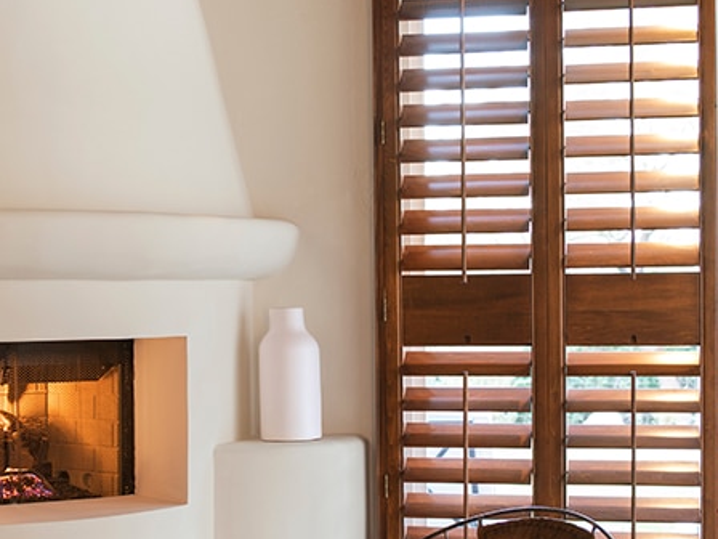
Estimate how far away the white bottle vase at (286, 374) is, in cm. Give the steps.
Endpoints: (288, 307), (291, 441)
True span ≈ 38.2 cm
Span in the image = √((291 − 288)² + (441 − 307)²) = 134 px
Focal length ≈ 1450 px
Distance from the camera = focal length × true span ÷ span in the image = 1450 × 38.2 ÷ 134 = 413.4 cm
